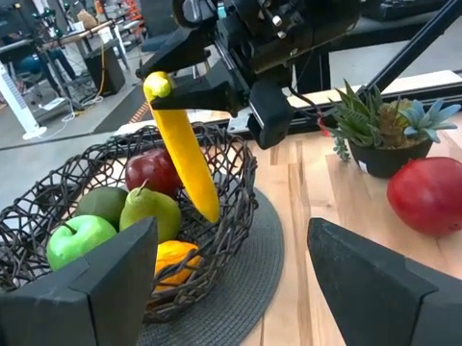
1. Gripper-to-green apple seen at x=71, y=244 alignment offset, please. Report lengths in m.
0.157 m left and 0.130 m down
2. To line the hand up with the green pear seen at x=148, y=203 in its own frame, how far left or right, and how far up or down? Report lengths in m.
0.076 m left and 0.096 m down
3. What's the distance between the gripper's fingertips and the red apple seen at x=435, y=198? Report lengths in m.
0.276 m
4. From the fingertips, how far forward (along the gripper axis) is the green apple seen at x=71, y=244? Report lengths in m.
0.195 m
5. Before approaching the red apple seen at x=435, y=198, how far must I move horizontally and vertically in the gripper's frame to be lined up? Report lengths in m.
0.206 m right and 0.065 m down
